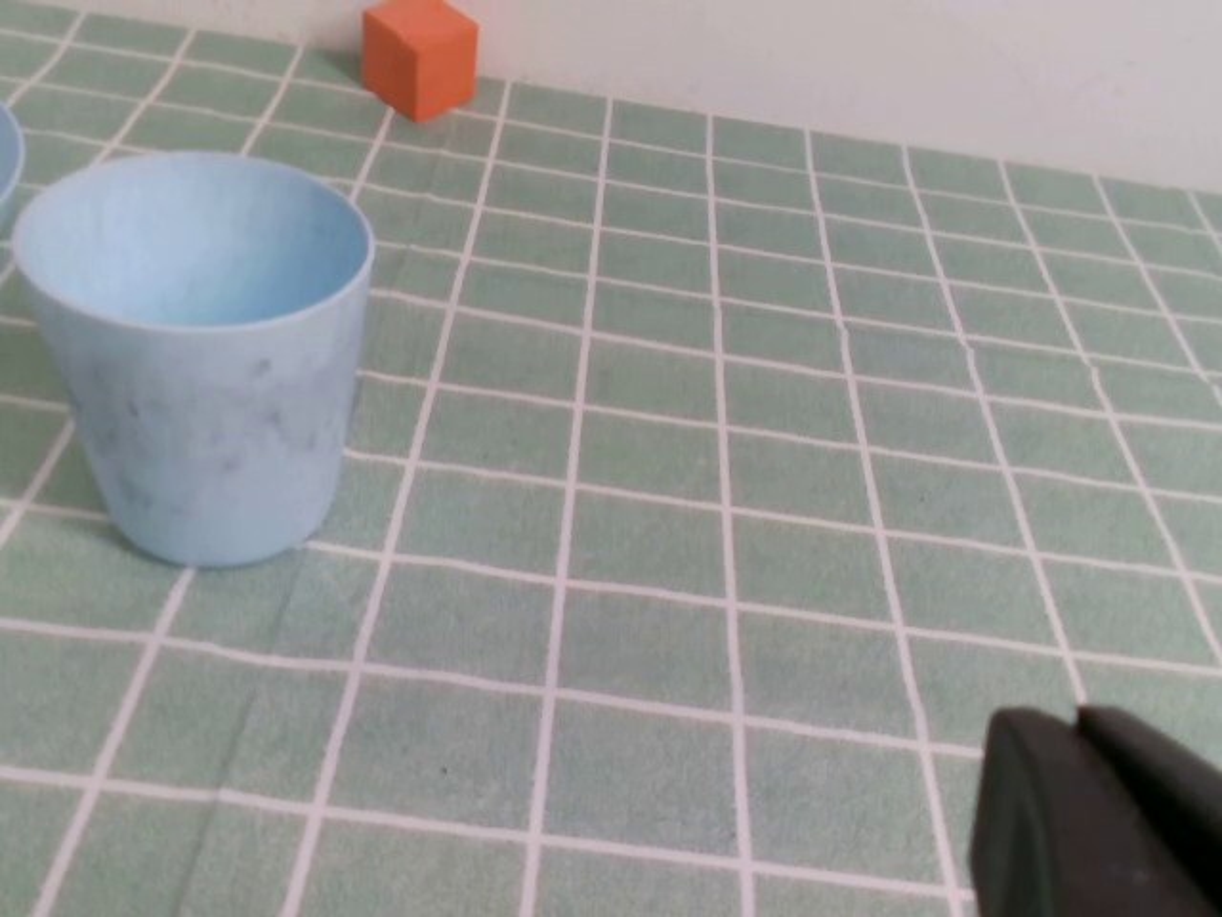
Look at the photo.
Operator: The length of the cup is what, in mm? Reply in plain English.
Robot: Along its longest axis, the cup measures 109 millimeters.
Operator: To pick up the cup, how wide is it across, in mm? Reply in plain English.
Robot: A grasp on the cup requires a jaw opening of about 73 millimeters.
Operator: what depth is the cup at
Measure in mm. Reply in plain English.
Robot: From where the picture was taken, the cup is about 258 millimeters away.
